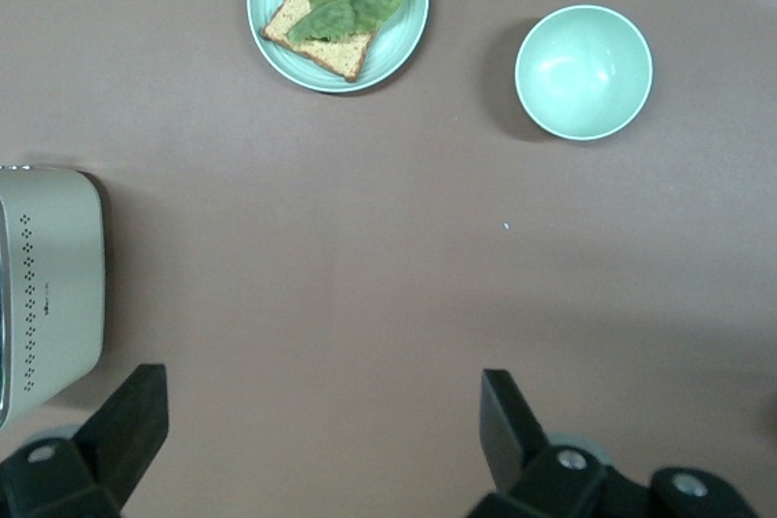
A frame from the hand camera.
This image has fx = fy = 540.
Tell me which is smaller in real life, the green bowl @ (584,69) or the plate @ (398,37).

the green bowl

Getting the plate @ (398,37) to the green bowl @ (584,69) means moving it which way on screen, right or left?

right

